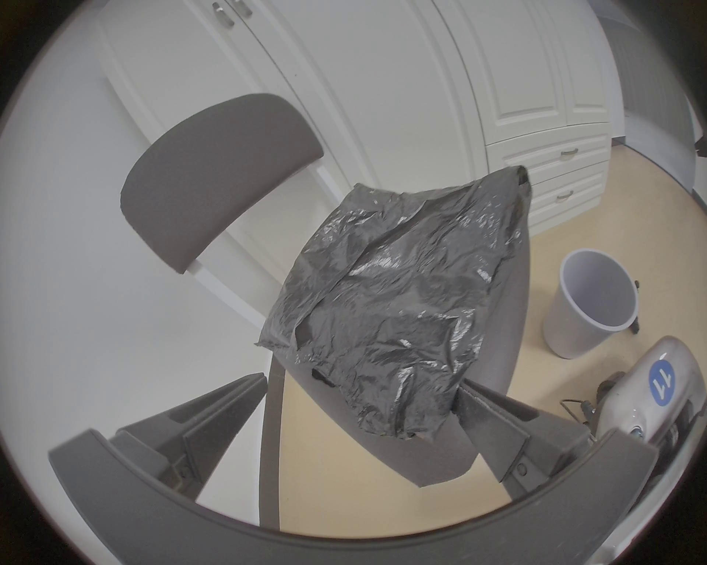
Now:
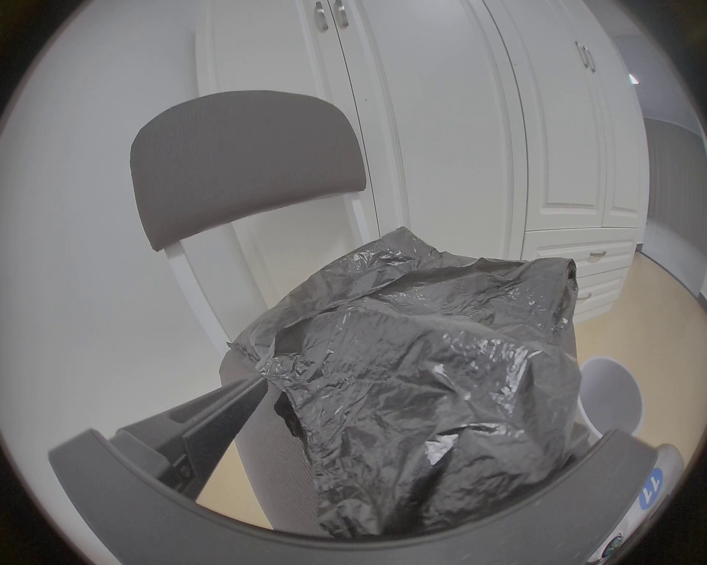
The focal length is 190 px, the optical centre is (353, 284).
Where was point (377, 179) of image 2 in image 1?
[331, 140]
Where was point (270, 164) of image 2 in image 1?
[237, 170]
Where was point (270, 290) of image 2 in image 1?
[275, 266]
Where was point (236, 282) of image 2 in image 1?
[245, 271]
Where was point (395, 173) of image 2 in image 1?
[345, 130]
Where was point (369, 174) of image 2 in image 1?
[322, 139]
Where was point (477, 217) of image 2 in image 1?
[433, 144]
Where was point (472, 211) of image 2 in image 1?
[427, 141]
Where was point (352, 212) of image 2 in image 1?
[319, 178]
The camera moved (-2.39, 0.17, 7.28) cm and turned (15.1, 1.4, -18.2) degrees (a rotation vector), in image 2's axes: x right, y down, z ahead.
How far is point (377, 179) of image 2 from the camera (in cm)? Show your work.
Same point in image 1: (331, 140)
Lens distortion: too large to triangulate
Estimated depth ≈ 39.0 cm
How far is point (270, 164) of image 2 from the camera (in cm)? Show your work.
Same point in image 1: (237, 170)
Lens distortion: too large to triangulate
Estimated depth ≈ 23.4 cm
